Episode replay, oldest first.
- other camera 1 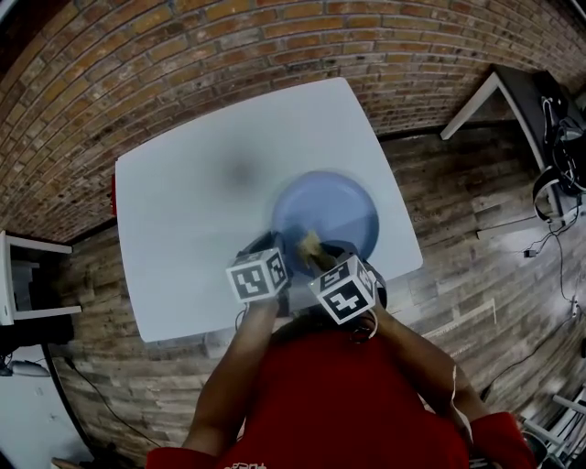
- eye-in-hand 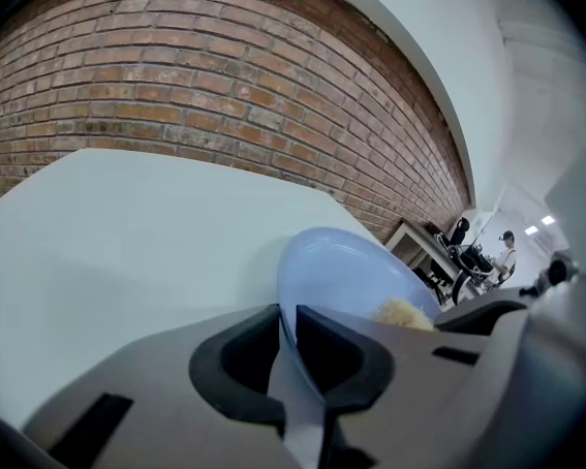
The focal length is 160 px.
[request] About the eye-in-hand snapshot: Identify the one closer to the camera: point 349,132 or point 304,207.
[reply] I'd say point 304,207.
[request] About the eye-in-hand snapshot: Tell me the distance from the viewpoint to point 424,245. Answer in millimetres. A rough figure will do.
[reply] 909 millimetres.
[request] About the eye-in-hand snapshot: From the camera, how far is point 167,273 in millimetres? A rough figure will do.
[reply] I'd estimate 121 millimetres.
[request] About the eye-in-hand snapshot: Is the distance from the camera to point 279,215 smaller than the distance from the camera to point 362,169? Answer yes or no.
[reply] Yes
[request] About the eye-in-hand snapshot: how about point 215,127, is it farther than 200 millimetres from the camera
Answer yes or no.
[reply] Yes
